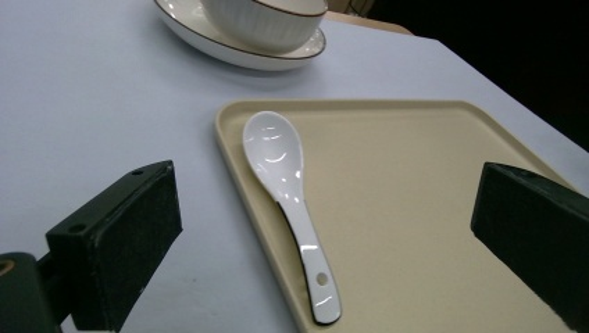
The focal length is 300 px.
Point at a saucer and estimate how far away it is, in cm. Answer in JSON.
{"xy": [229, 50], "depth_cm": 25.0}
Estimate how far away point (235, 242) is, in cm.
16.7
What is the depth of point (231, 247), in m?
0.164
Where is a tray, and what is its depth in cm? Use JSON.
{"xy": [397, 153], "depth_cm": 27.8}
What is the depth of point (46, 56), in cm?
21.0
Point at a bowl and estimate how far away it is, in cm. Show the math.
Pixel: (272, 24)
Edges: (214, 26), (317, 26)
Size in the image = 317 − 214 = 103 px
True size ≈ 8.8 cm
Depth = focal length × true size ÷ size in the image = 300 × 8.8 ÷ 103 = 25.6 cm
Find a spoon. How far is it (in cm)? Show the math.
Pixel: (272, 147)
Edges: (259, 113), (340, 314)
Size in the image = √((340 − 259)² + (314 − 113)²) = 217 px
True size ≈ 13.3 cm
Depth = focal length × true size ÷ size in the image = 300 × 13.3 ÷ 217 = 18.4 cm
